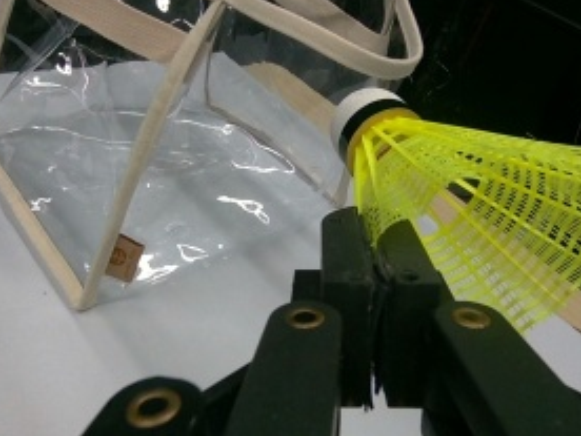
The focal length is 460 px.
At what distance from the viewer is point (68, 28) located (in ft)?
1.170

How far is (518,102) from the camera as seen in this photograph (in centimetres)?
164.5

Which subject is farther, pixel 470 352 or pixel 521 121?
pixel 521 121

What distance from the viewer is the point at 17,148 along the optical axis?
15.57 inches

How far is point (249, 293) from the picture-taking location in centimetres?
34.1

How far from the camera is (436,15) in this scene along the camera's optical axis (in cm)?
163.0

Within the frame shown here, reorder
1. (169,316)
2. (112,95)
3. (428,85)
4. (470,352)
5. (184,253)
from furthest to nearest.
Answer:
(428,85) → (112,95) → (184,253) → (169,316) → (470,352)

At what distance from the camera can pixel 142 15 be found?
0.280 metres

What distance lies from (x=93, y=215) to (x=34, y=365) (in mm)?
126

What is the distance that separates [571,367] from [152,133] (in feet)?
1.174

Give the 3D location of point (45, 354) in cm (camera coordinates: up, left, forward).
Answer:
(-8.1, 14.3, 27.8)

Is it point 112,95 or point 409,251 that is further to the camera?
point 112,95

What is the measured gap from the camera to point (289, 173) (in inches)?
18.12

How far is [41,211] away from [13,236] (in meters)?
0.027

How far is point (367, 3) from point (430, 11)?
1.486 metres

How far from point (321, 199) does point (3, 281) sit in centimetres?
26.1

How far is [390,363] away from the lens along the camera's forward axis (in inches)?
3.11

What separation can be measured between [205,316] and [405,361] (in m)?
0.257

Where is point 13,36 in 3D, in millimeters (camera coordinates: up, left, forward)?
(135, 205, 354)

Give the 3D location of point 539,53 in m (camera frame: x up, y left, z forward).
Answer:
(0.574, -0.873, 1.532)

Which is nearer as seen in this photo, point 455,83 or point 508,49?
point 508,49

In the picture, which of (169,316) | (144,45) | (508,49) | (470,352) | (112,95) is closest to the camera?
(470,352)

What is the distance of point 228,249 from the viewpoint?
36.9 cm
